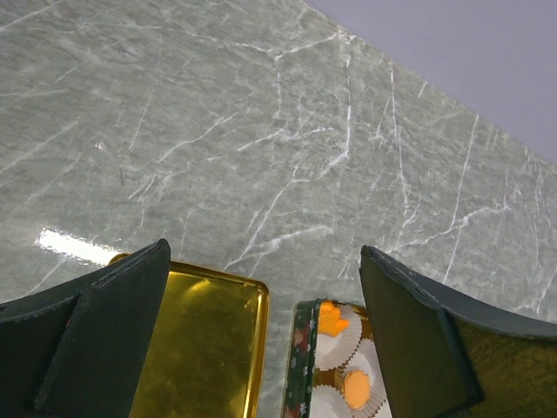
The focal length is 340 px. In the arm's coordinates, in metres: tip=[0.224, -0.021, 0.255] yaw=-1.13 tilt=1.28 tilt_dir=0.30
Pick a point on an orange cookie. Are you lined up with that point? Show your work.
Orange cookie: pixel (357, 389)
Spot straight below the gripper: (169, 302)
Offset right in the picture: about 0.219 m
Offset up in the picture: about -0.088 m
Picture right, in the arm's axes = (cos(yaw), sin(yaw)) = (cos(-1.13), sin(-1.13)) = (0.427, -0.904)
Picture up, in the arm's axes = (-sin(yaw), cos(yaw)) = (0.904, 0.427)
Move = offset right * picture right + offset up * picture up = 0.219 * (0.427, -0.904) + (-0.088) * (0.904, 0.427) = (0.014, -0.236) m
New position = tip + move = (0.224, -0.021) + (0.014, -0.236) = (0.238, -0.257) m
Length of the move = sqrt(0.014^2 + (-0.236)^2) = 0.236 m
Lined up (within 0.02 m)? 0.236 >= 0.02, so no
